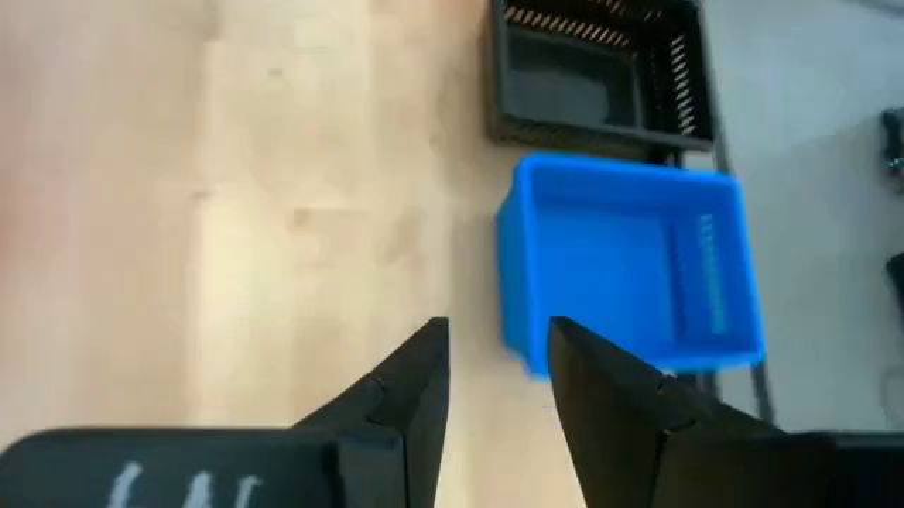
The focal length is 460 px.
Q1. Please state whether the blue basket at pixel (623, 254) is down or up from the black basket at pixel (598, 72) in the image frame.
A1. down

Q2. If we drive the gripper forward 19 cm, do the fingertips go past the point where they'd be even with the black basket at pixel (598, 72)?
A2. no

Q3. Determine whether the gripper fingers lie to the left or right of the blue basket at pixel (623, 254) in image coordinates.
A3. left

